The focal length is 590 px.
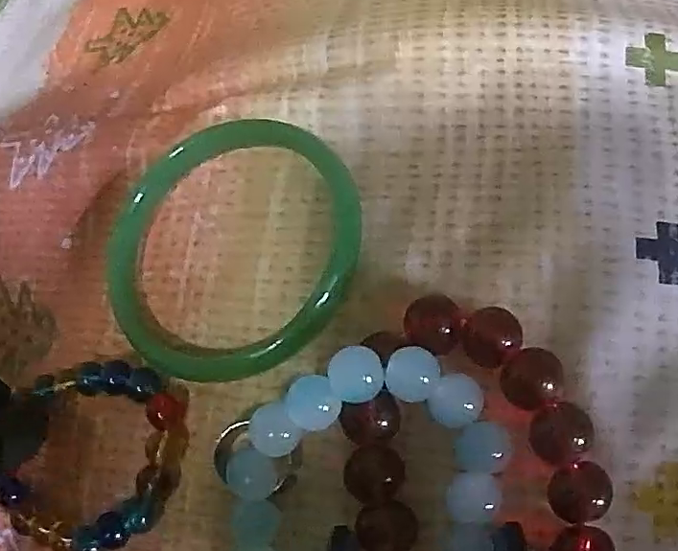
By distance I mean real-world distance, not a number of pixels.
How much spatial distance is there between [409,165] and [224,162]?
0.054 meters

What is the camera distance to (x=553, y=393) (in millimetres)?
113

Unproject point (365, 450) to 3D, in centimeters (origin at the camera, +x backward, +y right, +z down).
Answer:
(-12.3, 0.5, 3.8)

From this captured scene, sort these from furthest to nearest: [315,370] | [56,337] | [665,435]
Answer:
1. [56,337]
2. [315,370]
3. [665,435]

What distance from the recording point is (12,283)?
0.176 metres

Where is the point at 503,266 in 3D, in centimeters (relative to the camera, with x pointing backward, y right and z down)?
(-13.1, 3.7, -0.3)

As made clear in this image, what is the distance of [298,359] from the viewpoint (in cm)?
13.9

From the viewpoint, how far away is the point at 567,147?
138 mm

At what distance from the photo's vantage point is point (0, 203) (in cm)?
18.6

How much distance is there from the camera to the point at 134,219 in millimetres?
169

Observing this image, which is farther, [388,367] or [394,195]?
[394,195]

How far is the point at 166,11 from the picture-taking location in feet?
0.707

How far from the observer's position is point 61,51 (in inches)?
9.03

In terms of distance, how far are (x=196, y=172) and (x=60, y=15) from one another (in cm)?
15.4

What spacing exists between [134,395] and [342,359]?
6.2 centimetres

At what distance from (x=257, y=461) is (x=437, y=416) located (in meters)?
0.041

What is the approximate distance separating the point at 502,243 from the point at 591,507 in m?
0.063

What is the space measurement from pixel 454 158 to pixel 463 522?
0.289 feet

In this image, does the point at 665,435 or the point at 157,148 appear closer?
the point at 665,435

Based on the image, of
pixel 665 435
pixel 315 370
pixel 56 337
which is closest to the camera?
pixel 665 435

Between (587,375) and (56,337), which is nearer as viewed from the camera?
(587,375)

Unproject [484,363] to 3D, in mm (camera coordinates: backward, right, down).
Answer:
(-121, 31, 18)

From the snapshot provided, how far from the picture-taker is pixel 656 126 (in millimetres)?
132
